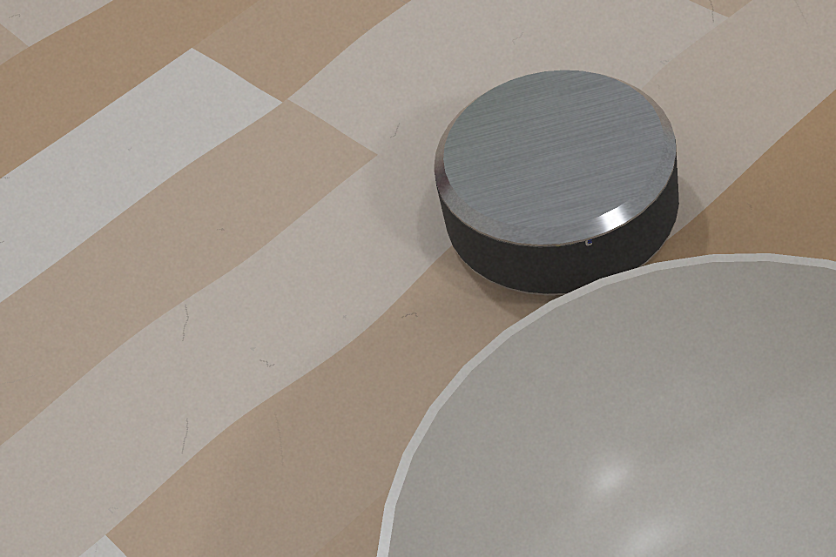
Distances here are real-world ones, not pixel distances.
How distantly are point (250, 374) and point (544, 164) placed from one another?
0.126m

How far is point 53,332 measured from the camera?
1.805 ft

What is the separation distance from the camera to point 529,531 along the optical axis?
43.9 centimetres

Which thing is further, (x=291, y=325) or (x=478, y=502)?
(x=291, y=325)

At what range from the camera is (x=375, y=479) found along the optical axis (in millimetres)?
484

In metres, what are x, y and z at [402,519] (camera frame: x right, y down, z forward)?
(-0.004, 0.065, 0.400)

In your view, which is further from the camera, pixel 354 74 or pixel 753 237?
pixel 354 74

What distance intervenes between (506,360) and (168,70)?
271mm

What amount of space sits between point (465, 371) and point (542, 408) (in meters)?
0.034

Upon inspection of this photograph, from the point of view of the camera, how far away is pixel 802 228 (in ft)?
1.710

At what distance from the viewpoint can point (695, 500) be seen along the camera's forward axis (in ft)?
1.480

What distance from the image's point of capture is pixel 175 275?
55.8 centimetres

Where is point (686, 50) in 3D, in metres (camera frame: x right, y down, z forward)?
(0.106, -0.090, 0.589)

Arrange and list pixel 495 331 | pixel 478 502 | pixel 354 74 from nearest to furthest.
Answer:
pixel 478 502, pixel 495 331, pixel 354 74

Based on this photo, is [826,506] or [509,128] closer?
[826,506]

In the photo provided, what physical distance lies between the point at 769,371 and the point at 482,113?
14.9 cm

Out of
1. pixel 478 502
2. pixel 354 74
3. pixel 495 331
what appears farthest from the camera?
pixel 354 74

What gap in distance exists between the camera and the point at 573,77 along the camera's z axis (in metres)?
0.539

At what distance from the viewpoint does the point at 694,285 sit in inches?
17.21

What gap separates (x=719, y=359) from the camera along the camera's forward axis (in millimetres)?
449

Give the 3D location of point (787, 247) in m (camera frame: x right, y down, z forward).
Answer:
(0.128, -0.011, 0.517)

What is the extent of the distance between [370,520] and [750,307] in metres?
0.137

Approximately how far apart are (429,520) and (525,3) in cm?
28.3
